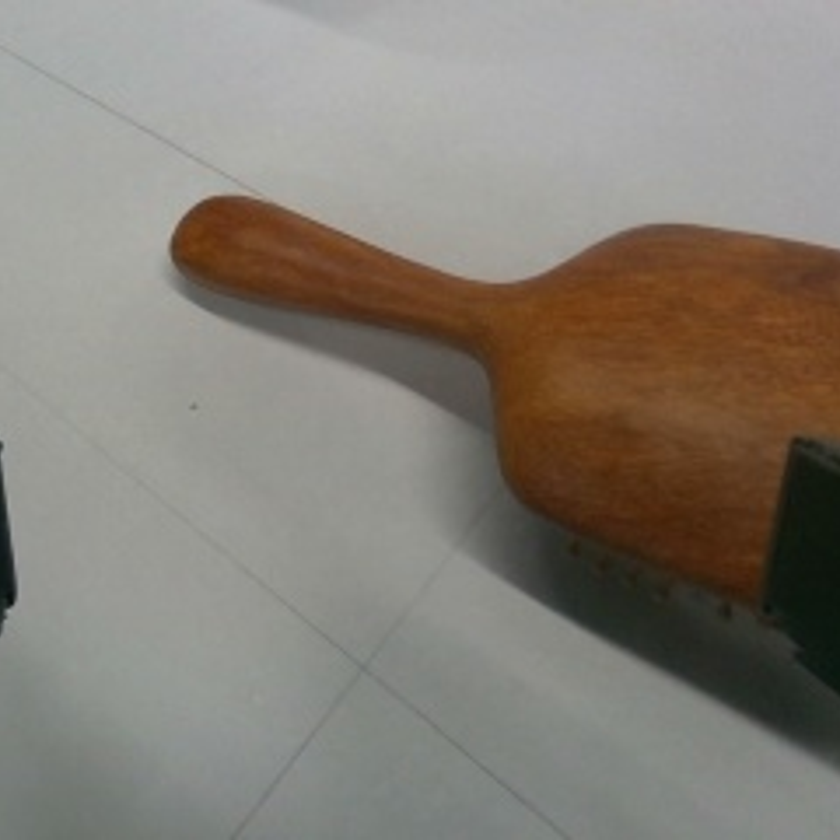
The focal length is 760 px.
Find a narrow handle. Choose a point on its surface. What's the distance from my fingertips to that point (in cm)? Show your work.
Where the fingertips would meet: at (373, 463), depth ≈ 11.2 cm
Narrow handle: at (250, 250), depth ≈ 20.7 cm
Ahead = object depth - fingertip depth = 20.7 - 11.2 = 9.5 cm
Right of the fingertips ≈ -2.6 cm
Down from the fingertips ≈ -5.2 cm
Total distance = √(ahead² + right² + down²) = √(9.5² + (-2.6)² + (-5.2)²) = 11.1 cm
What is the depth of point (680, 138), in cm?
22.7
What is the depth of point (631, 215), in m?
0.218
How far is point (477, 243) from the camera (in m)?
0.222
